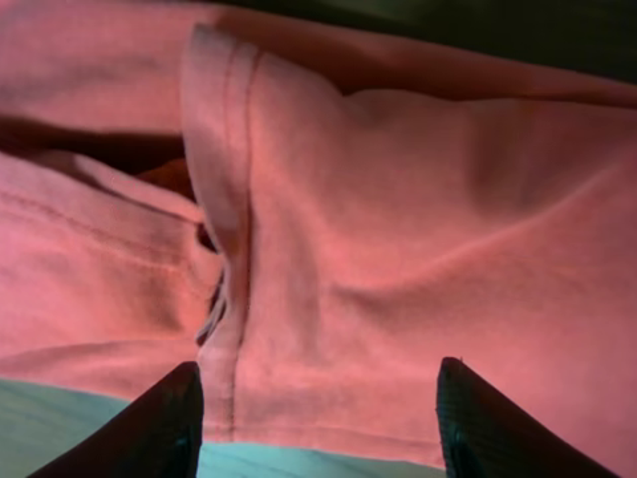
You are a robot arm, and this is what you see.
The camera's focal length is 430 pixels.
What distance separates point (482, 109) from the camera? Use centimetres. Answer: 14.0cm.
Say the depth of point (354, 215). Use centimetres. Answer: 14.1cm.
I want to know how far point (60, 211) is from the camera. Use centimetres. Answer: 15.0cm.
Does the gap between the lens and point (109, 118) exceed 20cm? Answer: No.
the depth at point (617, 368)? Use centimetres. Answer: 17.6cm.
Using depth, how far is point (354, 215) from point (60, 211)? Use centimetres. Answer: 10.3cm.
What depth does the camera see point (224, 124) at? Use centimetres. Answer: 13.1cm.
Could you estimate how far point (178, 214) is from the camera? Use centimetres. Answer: 15.2cm.
